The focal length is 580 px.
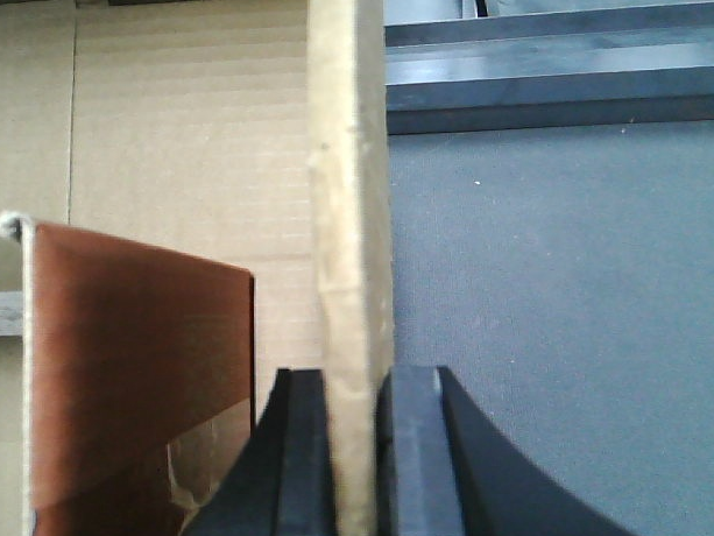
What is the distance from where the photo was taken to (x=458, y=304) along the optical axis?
55.8cm

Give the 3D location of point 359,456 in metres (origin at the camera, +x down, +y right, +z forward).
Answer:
(0.028, 0.000, 0.088)

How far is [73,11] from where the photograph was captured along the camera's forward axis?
29.8 cm

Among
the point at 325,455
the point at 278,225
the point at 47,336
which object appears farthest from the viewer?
the point at 278,225

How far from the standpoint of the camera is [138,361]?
0.152 m

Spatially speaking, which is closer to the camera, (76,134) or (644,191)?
(76,134)

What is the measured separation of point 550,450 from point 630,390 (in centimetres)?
9.1

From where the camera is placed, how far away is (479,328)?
553 millimetres

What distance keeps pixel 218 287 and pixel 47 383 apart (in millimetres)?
98

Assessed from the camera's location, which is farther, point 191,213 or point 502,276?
point 502,276

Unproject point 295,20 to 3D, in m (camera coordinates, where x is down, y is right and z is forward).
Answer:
(-0.124, -0.031, 0.290)

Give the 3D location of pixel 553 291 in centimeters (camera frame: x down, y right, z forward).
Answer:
(2.3, 19.3, 57.3)

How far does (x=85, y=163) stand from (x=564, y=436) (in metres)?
0.418

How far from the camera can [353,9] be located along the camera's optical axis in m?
0.088

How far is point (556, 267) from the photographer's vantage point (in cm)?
59.0

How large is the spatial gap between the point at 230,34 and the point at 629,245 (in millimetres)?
470

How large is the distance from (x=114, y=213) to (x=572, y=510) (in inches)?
10.40

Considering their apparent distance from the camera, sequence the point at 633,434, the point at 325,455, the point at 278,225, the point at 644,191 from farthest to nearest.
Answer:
1. the point at 644,191
2. the point at 633,434
3. the point at 278,225
4. the point at 325,455

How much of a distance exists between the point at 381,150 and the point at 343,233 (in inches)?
1.26

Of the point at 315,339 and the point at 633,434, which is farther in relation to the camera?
the point at 633,434

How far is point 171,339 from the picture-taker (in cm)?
17.0

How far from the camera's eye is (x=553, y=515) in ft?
0.225

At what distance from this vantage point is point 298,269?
0.930ft
